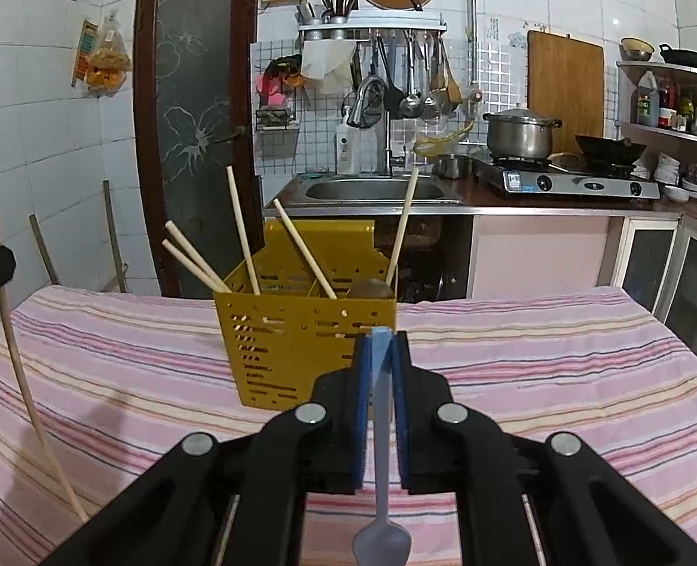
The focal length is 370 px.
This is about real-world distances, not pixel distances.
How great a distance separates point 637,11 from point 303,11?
5.672 feet

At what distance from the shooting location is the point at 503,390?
0.339 metres

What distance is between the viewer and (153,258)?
5.803 feet

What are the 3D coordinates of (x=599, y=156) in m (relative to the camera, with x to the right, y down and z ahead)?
(0.961, -0.467, 1.115)

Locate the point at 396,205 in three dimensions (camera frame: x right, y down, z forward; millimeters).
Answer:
(136, -220, 1022)

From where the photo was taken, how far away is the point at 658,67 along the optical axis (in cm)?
101.2

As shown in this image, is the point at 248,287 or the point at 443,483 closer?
the point at 443,483

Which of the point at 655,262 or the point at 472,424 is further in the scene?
the point at 655,262

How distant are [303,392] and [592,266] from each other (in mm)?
1268

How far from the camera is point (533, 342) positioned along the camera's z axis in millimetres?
400

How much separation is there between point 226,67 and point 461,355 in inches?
61.11

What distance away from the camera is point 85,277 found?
145.6 cm

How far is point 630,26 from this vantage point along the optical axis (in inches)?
43.62

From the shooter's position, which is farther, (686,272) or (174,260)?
(174,260)

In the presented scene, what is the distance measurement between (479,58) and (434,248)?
0.871 metres

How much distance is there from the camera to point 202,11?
1.235 metres

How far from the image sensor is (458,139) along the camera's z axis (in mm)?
1418
